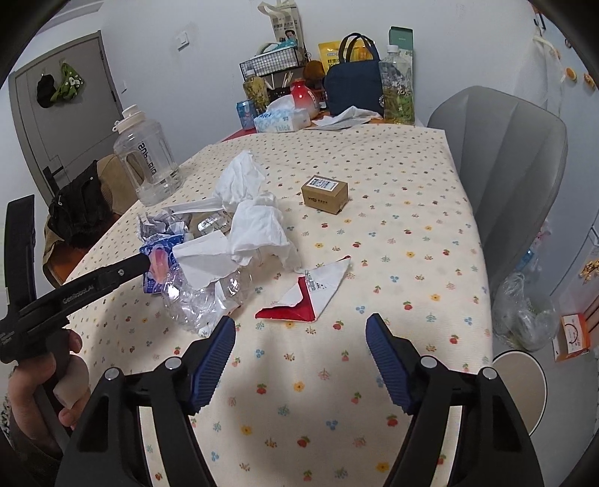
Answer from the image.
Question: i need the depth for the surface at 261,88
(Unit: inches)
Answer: 26.8 in.

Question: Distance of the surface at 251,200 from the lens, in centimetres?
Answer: 17.5 cm.

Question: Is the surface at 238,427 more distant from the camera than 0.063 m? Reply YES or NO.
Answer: YES.

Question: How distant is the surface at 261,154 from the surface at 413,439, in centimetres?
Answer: 51.3 cm.

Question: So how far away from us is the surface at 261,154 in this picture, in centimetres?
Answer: 46.1 cm.

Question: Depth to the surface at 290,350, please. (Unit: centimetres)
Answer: 15.6 cm.

